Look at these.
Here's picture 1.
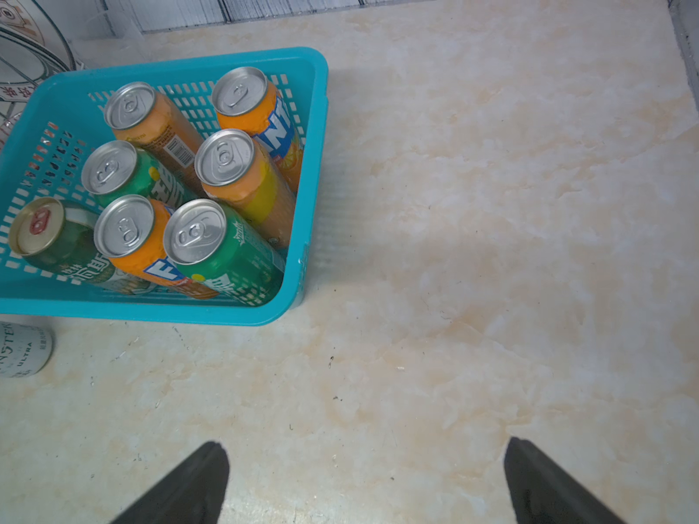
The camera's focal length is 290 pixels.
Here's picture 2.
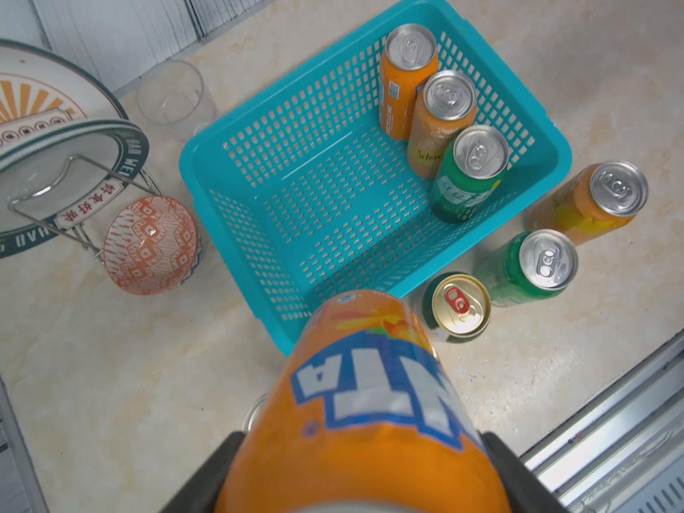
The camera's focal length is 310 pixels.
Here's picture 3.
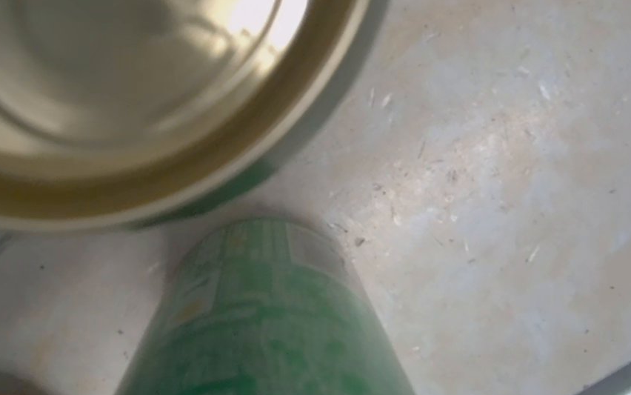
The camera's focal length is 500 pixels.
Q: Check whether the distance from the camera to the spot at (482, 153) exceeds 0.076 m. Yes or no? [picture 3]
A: Yes.
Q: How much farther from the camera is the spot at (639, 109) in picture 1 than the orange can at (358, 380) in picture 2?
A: 0.247 m.
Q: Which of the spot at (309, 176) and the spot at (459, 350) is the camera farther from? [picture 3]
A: The spot at (459, 350).
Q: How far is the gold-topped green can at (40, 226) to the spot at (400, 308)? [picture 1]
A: Roughly 0.337 m.
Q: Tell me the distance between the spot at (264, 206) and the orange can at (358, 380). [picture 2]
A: Roughly 0.390 m.
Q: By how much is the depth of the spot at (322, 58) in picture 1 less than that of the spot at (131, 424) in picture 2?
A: 0.100 m.
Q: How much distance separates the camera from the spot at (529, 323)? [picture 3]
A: Roughly 0.187 m.
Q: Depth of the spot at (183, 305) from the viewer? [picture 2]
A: Roughly 0.416 m.
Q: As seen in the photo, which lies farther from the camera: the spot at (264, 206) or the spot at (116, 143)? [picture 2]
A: The spot at (264, 206).
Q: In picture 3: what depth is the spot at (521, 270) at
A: Roughly 0.180 m.
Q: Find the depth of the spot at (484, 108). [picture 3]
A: Roughly 0.161 m.
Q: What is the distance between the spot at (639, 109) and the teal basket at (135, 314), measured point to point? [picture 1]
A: Roughly 0.540 m.
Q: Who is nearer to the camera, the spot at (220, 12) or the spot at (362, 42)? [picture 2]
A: The spot at (362, 42).
